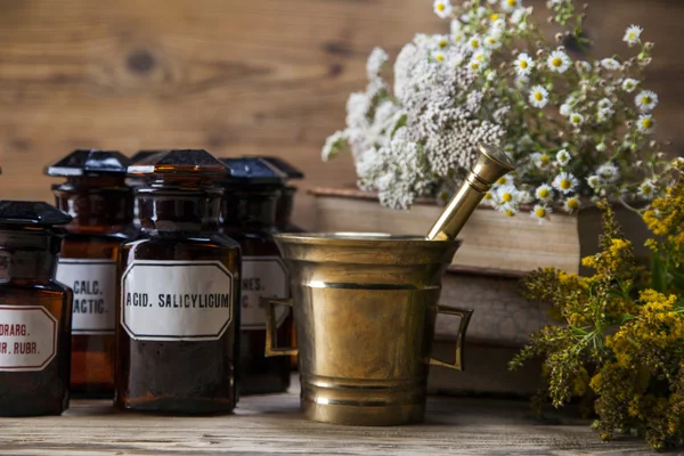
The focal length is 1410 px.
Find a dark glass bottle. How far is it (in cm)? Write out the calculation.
Position in the image: (179, 292)
Endpoints: (177, 413), (181, 151)
Size in pixels = sqrt((181 - 177)**2 + (413 - 151)**2) = 262 px
True size ~ 14.4 cm
Depth = focal length * true size / size in pixels = 1410 * 14.4 / 262 = 77.5 cm
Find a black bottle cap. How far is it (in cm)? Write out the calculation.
Position in the image: (180, 164)
Endpoints: (131, 164), (229, 170)
Size in pixels = sqrt((229 - 131)**2 + (170 - 164)**2) = 98 px
True size ~ 5.3 cm
Depth = focal length * true size / size in pixels = 1410 * 5.3 / 98 = 76.3 cm
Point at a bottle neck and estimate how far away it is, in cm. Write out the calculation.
Position in the image: (178, 209)
Endpoints: (138, 208), (219, 209)
Size in pixels = sqrt((219 - 138)**2 + (209 - 208)**2) = 81 px
True size ~ 4.4 cm
Depth = focal length * true size / size in pixels = 1410 * 4.4 / 81 = 76.6 cm
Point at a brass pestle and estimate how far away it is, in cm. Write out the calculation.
Position in the image: (471, 193)
Endpoints: (436, 239), (502, 152)
Size in pixels = sqrt((502 - 436)**2 + (239 - 152)**2) = 109 px
True size ~ 6.1 cm
Depth = focal length * true size / size in pixels = 1410 * 6.1 / 109 = 78.9 cm
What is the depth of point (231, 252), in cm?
78.8
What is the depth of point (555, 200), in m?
0.83
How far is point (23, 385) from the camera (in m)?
0.76
